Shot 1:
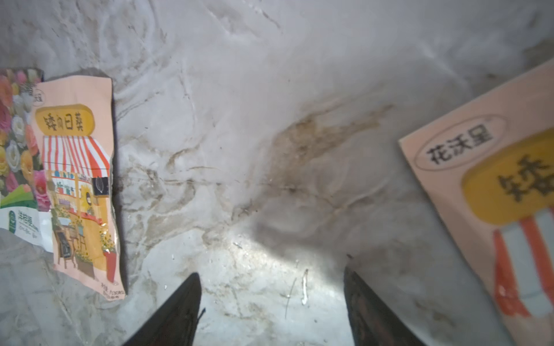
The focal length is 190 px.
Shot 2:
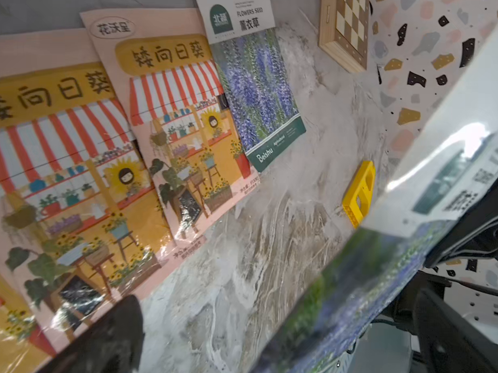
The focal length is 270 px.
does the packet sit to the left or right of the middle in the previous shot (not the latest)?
left
